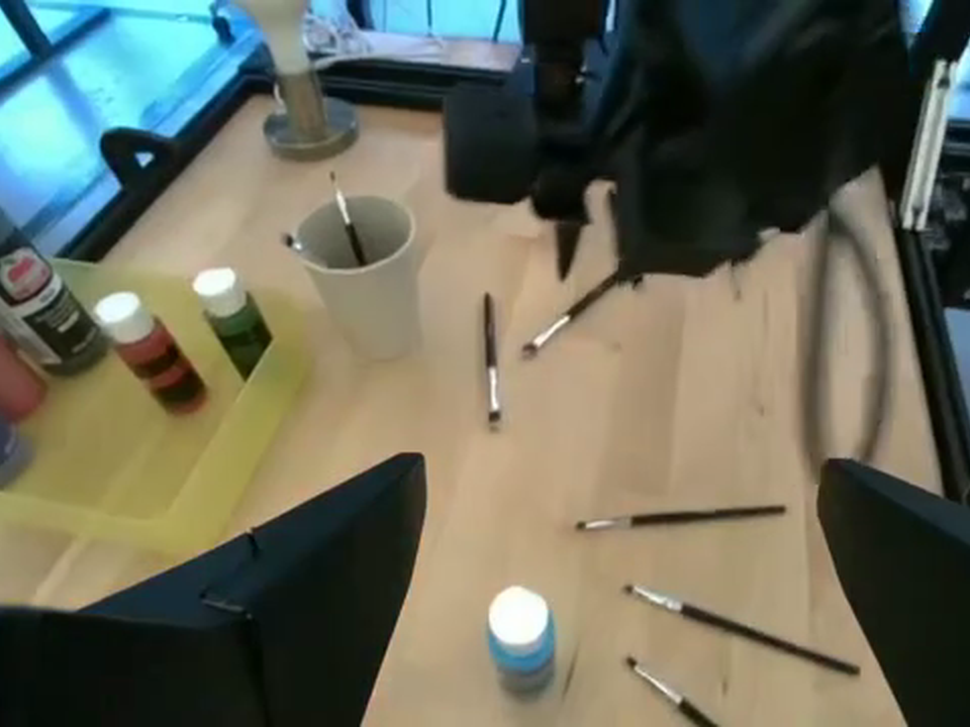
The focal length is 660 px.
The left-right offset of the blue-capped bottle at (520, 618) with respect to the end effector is 0.03 metres left.
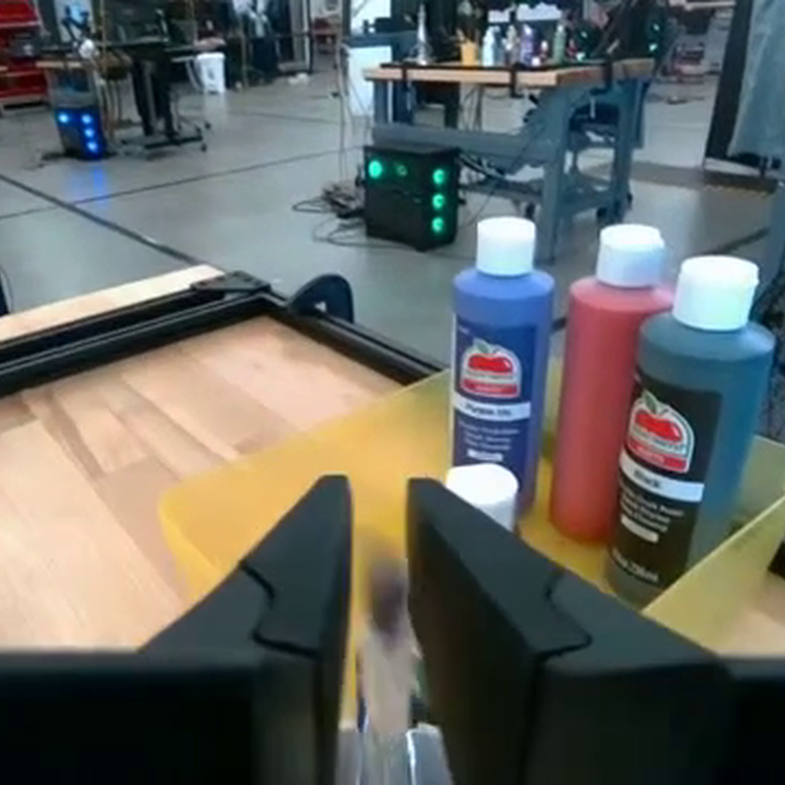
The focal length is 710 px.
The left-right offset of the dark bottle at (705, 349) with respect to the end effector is 0.14 metres right.
